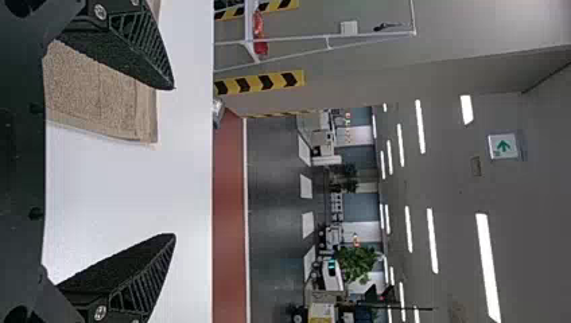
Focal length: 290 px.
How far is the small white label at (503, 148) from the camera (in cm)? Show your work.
True size ≈ 21.5 cm
Edges: (502, 135), (504, 158)
Size in pixels = sqrt((504 - 502)^2 + (158 - 135)^2) = 23 px
Distance from the camera = focal length * true size / size in pixels = 290 * 21.5 / 23 = 271.1 cm
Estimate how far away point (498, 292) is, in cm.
330.3
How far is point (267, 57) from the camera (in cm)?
224.7
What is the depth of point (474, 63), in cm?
207.2
